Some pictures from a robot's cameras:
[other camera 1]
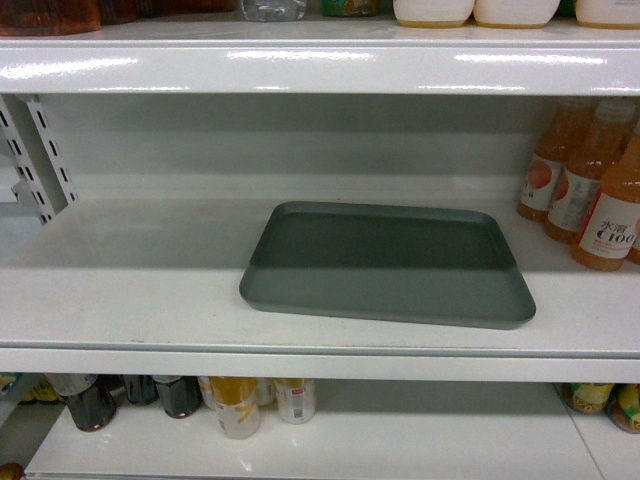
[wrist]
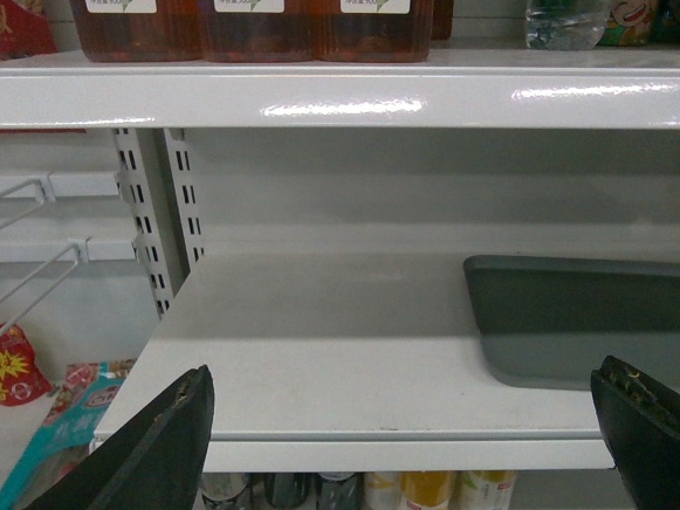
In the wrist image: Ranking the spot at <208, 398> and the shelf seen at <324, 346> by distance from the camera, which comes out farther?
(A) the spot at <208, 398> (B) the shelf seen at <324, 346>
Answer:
(B)
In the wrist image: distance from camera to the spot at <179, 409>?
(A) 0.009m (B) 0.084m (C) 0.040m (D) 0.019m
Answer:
(B)
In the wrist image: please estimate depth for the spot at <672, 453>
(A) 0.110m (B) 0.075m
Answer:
(B)
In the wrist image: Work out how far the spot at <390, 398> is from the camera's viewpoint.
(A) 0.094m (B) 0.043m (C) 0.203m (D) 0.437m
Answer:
(D)
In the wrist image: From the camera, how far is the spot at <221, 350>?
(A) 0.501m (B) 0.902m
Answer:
(A)
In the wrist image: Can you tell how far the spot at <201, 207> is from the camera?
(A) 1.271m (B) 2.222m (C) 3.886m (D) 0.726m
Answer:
(D)
